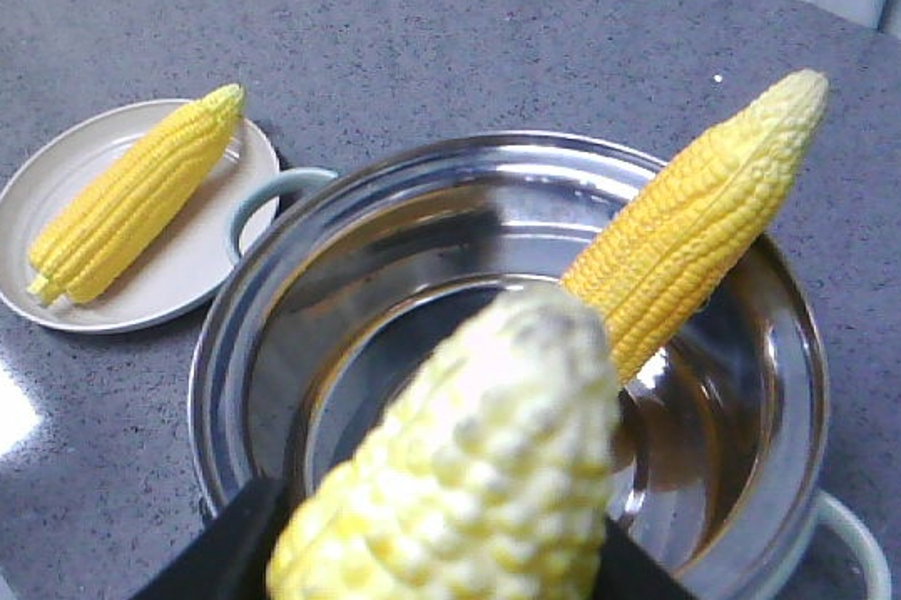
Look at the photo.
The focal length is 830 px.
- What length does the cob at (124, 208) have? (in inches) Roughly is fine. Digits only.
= 8
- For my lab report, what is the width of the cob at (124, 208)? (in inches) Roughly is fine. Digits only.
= 2
